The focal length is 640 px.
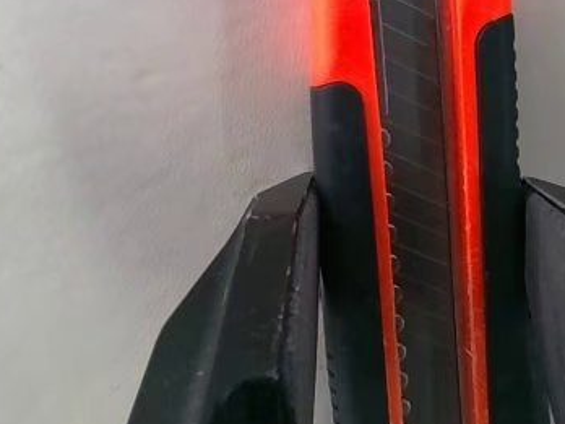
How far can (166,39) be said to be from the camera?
9.8 cm

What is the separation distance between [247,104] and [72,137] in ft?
0.092

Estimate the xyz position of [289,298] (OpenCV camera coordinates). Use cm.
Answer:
(0.1, 0.9, 7.1)

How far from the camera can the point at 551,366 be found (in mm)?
83

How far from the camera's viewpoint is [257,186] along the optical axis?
0.097 meters

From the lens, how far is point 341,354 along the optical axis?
0.095m

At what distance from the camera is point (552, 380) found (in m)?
0.082

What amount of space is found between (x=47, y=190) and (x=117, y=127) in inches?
0.59

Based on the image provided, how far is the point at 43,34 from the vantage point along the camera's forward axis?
100 millimetres

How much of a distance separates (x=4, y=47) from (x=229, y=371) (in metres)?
0.065

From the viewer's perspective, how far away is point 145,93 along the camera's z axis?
0.100 meters

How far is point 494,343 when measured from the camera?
0.301 feet

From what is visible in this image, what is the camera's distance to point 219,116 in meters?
0.098

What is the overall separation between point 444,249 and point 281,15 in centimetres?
4.3

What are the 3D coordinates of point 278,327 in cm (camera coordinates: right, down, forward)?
(0.0, 1.2, 6.8)

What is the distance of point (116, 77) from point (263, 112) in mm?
24

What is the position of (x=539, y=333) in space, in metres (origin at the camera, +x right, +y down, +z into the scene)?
(0.036, 0.017, 0.087)

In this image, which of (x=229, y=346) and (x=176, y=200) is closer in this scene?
(x=229, y=346)

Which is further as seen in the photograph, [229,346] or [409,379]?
[409,379]

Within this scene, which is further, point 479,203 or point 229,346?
point 479,203
